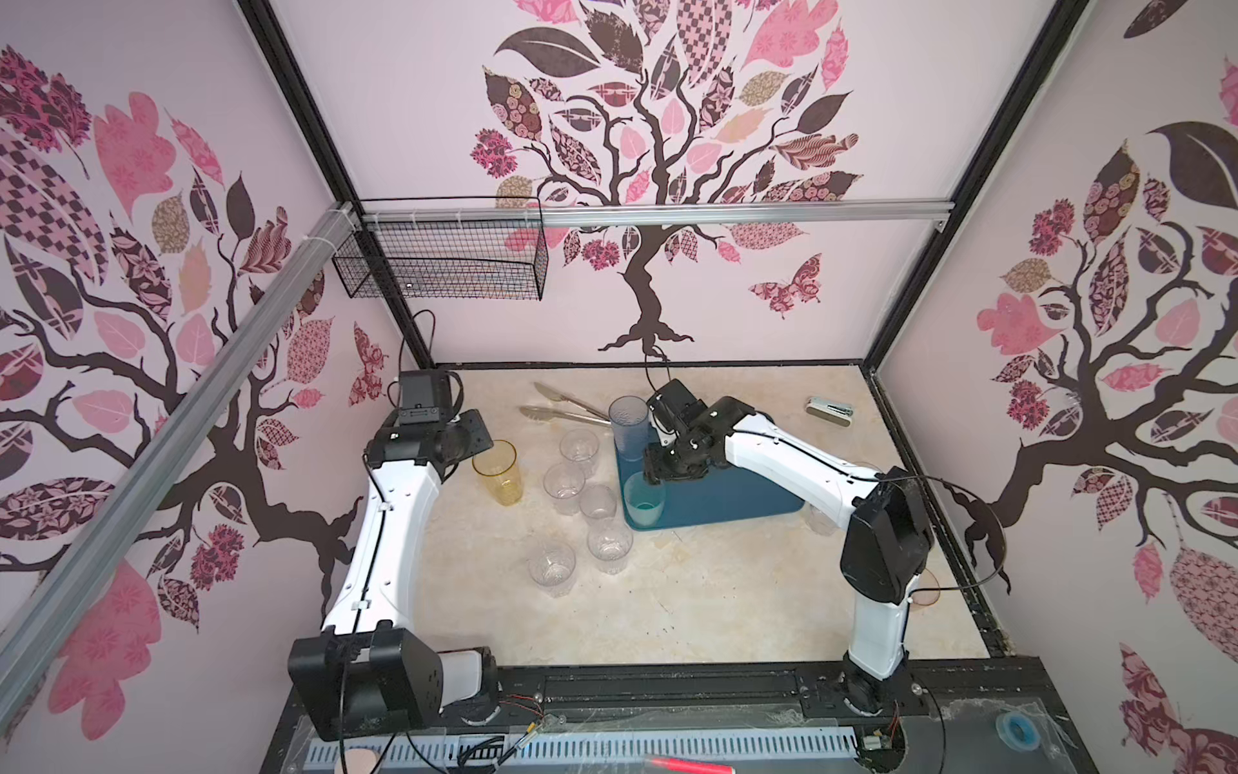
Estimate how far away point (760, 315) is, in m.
1.171
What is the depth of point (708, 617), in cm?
84.1
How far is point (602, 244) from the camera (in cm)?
101.8
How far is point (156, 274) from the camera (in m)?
0.553
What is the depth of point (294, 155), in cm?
79.4
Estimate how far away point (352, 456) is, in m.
0.522
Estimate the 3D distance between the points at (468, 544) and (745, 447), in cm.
62.0
